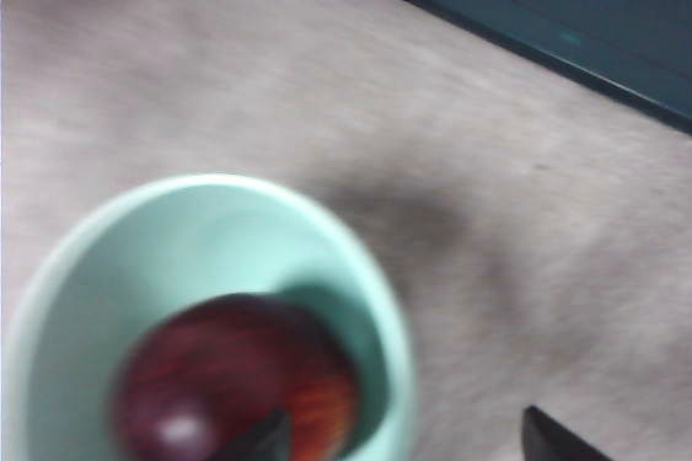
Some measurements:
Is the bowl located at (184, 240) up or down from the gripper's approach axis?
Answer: It's up in the gripper's frame.
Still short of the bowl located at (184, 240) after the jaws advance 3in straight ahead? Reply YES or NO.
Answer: NO
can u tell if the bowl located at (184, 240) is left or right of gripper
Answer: Left, judging by the image.
